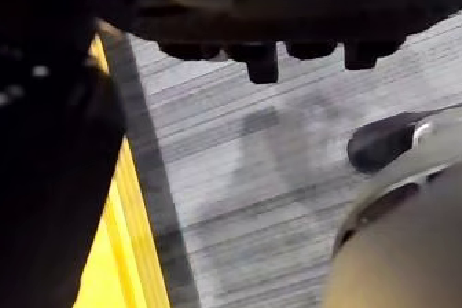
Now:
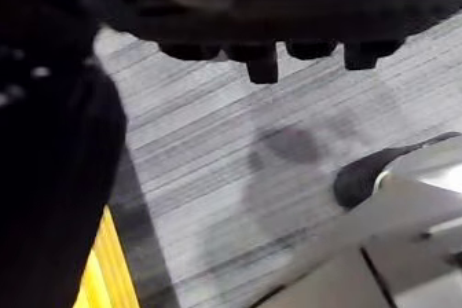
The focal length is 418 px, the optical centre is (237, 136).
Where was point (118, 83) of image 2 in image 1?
hidden
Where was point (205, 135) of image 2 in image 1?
[222, 86]
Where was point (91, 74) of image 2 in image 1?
on the gripper
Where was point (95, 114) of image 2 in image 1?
on the gripper
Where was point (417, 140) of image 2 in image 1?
[436, 107]
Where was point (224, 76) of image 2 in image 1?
hidden
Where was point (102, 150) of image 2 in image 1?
on the gripper
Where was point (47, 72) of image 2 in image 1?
on the gripper
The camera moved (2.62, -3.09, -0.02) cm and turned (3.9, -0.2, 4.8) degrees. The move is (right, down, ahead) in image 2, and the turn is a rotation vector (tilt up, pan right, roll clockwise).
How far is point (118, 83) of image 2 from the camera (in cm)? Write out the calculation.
Same point in image 1: hidden, so can't triangulate
Depth by eye: about 72.7 cm
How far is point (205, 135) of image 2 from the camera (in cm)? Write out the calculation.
Same point in image 1: (222, 86)
Lens distortion: small
With the camera's turn undone = (222, 86) rotated by (-3.9, 0.2, -4.8) degrees = (221, 116)
Disparity in y = 116 - 135 = -19 px
Pixels from centre = 116 - 136 = -20 px
Depth = (focal length * move down - pixels from centre * move ahead) / disparity = (418 * (-3.09) - (-20) * (-0.02)) / (-19) = (-1291.62 - 0.4) / (-19) = -1292.02 / (-19) = 68.0 cm
